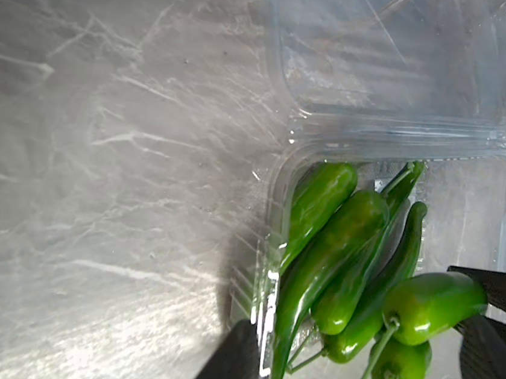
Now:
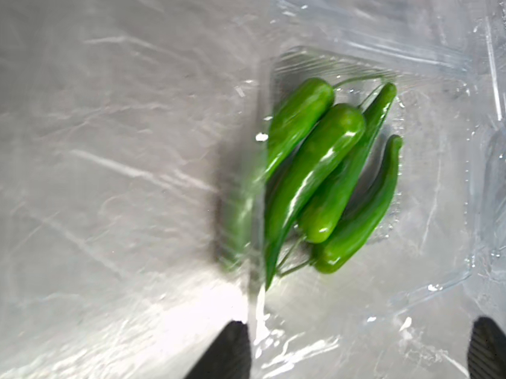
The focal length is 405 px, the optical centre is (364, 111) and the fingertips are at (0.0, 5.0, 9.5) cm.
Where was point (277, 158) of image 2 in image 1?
[292, 251]
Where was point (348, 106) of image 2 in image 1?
[370, 194]
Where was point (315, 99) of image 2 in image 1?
[335, 185]
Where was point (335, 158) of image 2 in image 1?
[354, 246]
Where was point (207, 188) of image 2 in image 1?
[218, 281]
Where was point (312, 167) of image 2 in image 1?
[329, 257]
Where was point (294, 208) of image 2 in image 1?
[308, 297]
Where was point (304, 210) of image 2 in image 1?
[319, 299]
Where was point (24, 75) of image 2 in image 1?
[24, 188]
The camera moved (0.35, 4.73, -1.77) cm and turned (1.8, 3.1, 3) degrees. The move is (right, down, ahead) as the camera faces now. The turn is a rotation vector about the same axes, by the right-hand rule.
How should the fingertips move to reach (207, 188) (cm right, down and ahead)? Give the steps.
In image 1: (218, 281)
Lens distortion: small
Without the rotation = (218, 281) rotated by (-1.8, -3.1, -3) degrees = (200, 308)
Shift in y = 308 − 188 = 120 px
Pixels from centre = 308 − 111 = 197 px
Depth = (focal length × move down − pixels from centre × move ahead) ÷ shift = (405 × 4.73 − 197 × (-1.77)) ÷ 120 = (1915.65 − (-348.69)) ÷ 120 = 2264.34 ÷ 120 = 18.9 cm
Right of the camera ≈ -7.3 cm
Down from the camera ≈ 3.4 cm
Offset = (right, down, depth) − fingertips = (-7.3, 3.4, 18.9) − (0.0, 5.0, 9.5) = (-7.3, -1.6, 9.4) cm
Would the fingertips close on that exact spot? no
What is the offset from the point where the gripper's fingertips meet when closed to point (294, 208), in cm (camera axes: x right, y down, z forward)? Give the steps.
In image 1: (308, 297)
Lens distortion: small
Without the rotation = (308, 297) rotated by (-1.8, -3.1, -3) degrees = (295, 318)
Shift in y = 318 − 208 = 110 px
Pixels from centre = 318 − 111 = 207 px
Depth = (focal length × move down − pixels from centre × move ahead) ÷ shift = (405 × 4.73 − 207 × (-1.77)) ÷ 110 = (1915.65 − (-366.39)) ÷ 110 = 2282.04 ÷ 110 = 20.7 cm
Right of the camera ≈ -3.6 cm
Down from the camera ≈ 4.6 cm
Offset = (right, down, depth) − fingertips = (-3.6, 4.6, 20.7) − (0.0, 5.0, 9.5) = (-3.6, -0.4, 11.2) cm
Would the fingertips close on that exact spot? no
